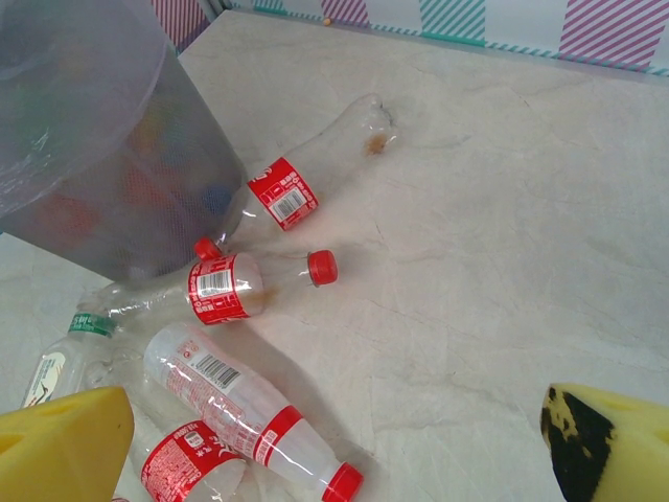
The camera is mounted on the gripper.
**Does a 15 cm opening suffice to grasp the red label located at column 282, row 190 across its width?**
yes

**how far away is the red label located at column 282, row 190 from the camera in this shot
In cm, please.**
39.3 cm

